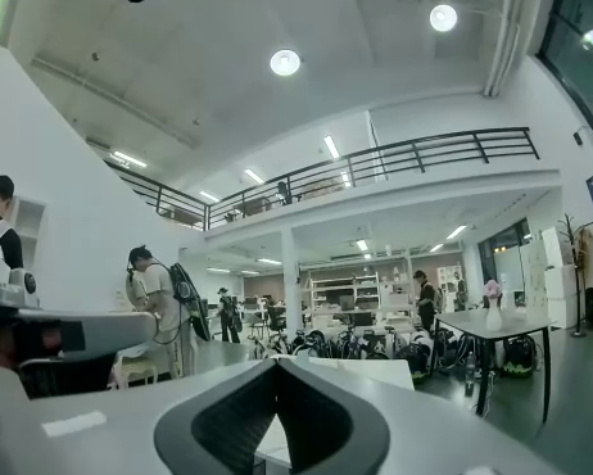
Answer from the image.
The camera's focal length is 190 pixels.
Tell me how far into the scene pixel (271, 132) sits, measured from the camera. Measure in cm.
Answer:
457.4
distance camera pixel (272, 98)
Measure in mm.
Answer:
4313
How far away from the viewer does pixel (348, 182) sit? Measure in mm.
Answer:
3634
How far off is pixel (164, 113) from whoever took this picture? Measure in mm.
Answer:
4219
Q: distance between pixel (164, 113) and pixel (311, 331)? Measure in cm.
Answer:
639.4
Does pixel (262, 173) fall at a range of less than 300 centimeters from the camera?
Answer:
No
